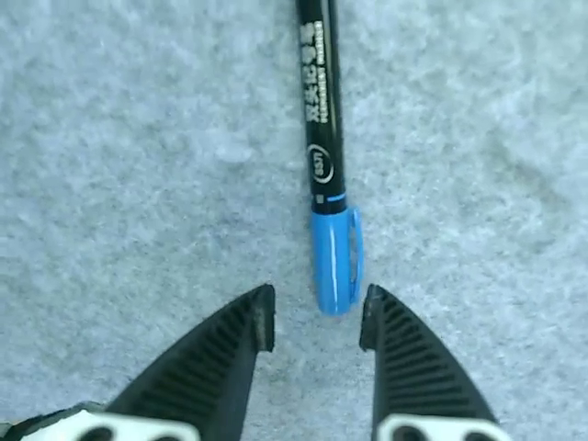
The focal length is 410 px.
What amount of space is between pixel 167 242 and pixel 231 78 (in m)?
0.06

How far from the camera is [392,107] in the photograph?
0.12m

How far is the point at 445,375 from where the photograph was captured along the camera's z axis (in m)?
0.09

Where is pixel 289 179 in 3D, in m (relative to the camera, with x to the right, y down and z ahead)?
(-0.005, -0.013, 0.133)

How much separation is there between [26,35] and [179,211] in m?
0.07

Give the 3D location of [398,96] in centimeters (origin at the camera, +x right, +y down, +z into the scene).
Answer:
(2.7, -3.6, 11.9)

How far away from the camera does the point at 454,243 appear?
0.459 feet

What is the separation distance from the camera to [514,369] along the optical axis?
0.16m

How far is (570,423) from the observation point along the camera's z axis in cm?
17.7

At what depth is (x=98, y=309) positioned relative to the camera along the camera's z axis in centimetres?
16.4

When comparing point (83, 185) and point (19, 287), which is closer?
point (83, 185)

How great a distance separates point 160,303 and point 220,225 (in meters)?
0.04

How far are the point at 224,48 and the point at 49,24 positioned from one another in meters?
0.05

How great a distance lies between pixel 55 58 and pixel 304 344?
0.422 ft

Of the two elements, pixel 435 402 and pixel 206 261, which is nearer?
pixel 435 402

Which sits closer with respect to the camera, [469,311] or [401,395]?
[401,395]

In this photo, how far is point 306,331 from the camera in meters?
0.16

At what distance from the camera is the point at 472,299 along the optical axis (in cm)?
15.0

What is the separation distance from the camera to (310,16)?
10.7 cm

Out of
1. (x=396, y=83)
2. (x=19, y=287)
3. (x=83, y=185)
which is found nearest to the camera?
(x=396, y=83)

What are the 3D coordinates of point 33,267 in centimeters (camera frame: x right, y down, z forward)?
(-10.3, 1.8, 15.7)

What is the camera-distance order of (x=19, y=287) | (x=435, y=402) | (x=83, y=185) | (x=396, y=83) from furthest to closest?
(x=19, y=287) → (x=83, y=185) → (x=396, y=83) → (x=435, y=402)

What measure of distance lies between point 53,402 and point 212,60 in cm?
17.7
